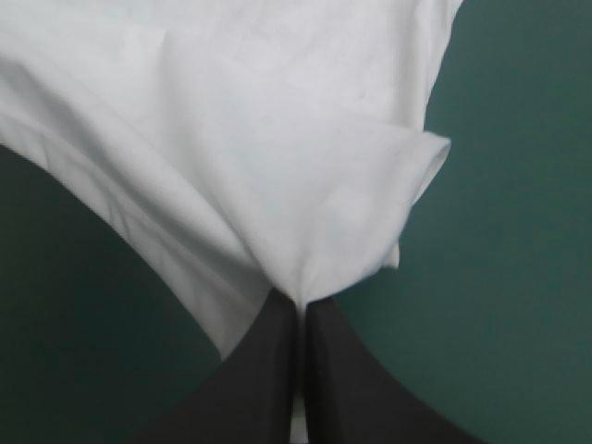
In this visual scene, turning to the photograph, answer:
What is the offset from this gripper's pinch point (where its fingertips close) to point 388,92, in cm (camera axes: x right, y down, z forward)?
(4.4, -8.5, 10.2)

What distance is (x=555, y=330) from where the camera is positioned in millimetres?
229

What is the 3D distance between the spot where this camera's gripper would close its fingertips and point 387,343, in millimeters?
125

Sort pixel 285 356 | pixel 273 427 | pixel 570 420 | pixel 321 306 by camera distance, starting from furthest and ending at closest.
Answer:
pixel 570 420
pixel 321 306
pixel 285 356
pixel 273 427

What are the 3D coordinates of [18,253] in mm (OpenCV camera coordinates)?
(-142, 28, 238)

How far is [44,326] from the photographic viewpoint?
0.775ft

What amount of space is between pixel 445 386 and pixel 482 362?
0.022 m

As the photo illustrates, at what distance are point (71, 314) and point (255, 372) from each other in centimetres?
19.3

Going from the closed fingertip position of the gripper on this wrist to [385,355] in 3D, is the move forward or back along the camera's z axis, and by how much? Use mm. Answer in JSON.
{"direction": "forward", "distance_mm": 109}

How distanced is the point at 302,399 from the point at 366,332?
0.127m

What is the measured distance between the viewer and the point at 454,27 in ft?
0.780

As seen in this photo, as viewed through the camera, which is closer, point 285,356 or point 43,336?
point 285,356

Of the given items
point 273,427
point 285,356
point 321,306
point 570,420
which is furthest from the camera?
point 570,420

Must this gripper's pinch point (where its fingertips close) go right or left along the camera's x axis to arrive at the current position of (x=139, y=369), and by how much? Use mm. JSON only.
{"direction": "left", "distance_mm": 81}

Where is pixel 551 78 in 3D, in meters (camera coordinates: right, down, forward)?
(0.130, -0.062, 0.235)

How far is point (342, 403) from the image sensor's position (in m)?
0.070

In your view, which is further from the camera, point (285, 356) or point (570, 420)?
point (570, 420)

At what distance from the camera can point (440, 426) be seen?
0.208ft

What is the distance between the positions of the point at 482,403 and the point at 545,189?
0.366 feet

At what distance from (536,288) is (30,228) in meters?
0.259

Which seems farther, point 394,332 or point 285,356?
point 394,332

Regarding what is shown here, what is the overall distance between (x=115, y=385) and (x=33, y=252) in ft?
0.262

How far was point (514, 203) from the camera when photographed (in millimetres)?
232

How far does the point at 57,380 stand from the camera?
0.771ft

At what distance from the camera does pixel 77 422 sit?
0.235 metres

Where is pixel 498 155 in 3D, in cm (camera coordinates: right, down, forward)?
(10.3, -2.3, 23.3)

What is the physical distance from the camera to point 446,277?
231mm
